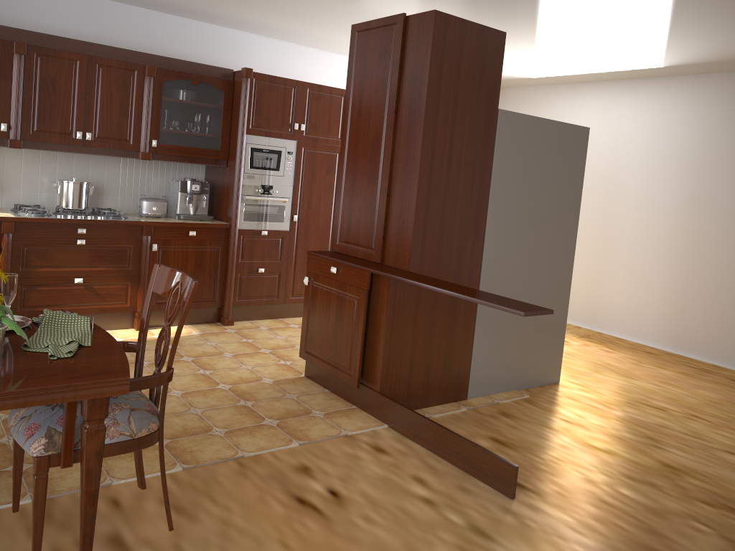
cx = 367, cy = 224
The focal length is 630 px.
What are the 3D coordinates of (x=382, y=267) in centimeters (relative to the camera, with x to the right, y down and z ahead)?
(8, 23, 348)

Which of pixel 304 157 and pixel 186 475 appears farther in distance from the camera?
pixel 304 157

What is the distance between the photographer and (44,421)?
1.66 metres

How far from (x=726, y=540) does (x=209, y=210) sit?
13.8 feet

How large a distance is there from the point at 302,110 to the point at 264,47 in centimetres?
82

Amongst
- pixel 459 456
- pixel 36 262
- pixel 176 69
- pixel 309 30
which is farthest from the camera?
pixel 309 30

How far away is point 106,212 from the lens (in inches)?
180

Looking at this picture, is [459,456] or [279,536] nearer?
[279,536]

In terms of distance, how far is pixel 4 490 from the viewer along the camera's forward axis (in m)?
2.36

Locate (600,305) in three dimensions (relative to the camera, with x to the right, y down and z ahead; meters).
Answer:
(2.29, 0.79, 6.23)

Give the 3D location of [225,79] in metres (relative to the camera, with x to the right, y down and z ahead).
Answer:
(-1.13, -1.15, 5.02)

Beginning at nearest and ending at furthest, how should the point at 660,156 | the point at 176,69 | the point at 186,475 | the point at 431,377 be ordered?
the point at 186,475 → the point at 431,377 → the point at 176,69 → the point at 660,156

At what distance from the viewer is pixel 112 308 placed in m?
4.58

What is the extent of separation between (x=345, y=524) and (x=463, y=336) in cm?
160

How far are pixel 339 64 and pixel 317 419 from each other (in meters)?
3.86

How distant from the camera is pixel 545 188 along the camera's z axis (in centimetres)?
405

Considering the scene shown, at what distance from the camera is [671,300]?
18.6ft

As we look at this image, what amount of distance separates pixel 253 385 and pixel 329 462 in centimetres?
102

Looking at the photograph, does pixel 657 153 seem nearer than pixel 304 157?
No

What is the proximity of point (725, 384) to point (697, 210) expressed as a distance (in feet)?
5.07

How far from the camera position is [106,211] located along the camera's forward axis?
4.67 m

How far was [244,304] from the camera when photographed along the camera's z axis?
5214mm

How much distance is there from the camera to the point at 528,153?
12.8ft
